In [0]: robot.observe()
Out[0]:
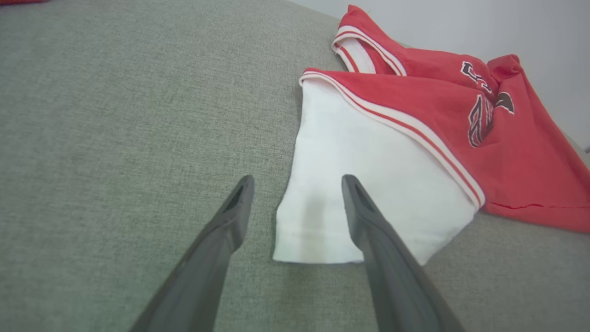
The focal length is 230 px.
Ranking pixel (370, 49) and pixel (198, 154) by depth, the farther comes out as pixel (370, 49).
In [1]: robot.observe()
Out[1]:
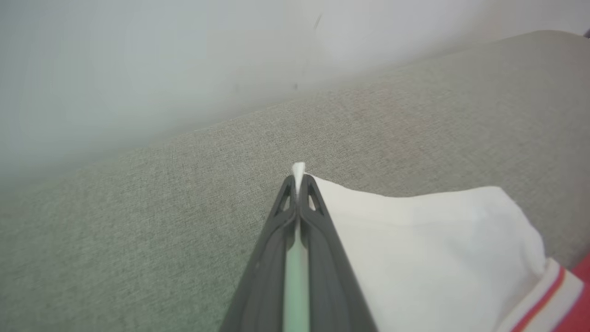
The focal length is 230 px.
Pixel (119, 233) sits 11.9 cm from the camera.
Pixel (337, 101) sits 20.5 cm from the camera.
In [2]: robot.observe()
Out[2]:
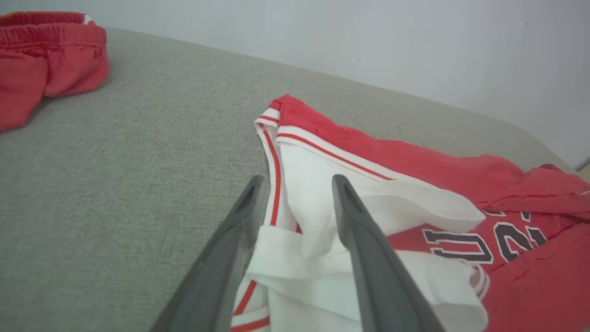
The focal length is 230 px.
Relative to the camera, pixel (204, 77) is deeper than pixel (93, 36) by 7.0 cm.
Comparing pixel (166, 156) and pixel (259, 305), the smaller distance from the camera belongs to pixel (259, 305).
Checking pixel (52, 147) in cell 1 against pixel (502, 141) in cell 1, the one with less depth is pixel (502, 141) in cell 1.
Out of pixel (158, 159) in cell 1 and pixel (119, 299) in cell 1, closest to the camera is pixel (119, 299) in cell 1.
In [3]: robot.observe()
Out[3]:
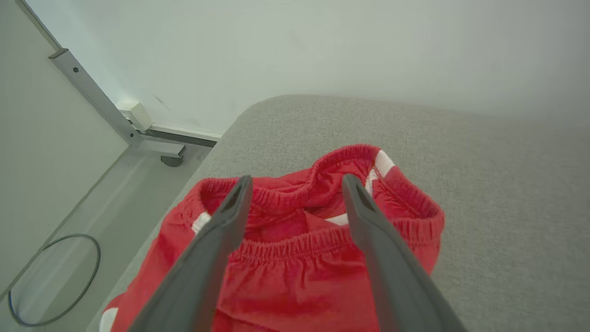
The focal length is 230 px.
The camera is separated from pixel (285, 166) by 24.3 cm.
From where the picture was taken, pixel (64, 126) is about 53.8 cm away.
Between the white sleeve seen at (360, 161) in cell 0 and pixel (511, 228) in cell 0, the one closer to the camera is the white sleeve seen at (360, 161) in cell 0.
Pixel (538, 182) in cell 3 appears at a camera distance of 19.5 cm.
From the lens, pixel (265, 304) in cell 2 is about 11.7 cm away.
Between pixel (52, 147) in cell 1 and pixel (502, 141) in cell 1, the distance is 46.1 cm.
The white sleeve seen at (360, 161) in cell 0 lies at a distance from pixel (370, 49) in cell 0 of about 13.7 cm.
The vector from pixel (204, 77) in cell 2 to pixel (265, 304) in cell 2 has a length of 23.8 cm.
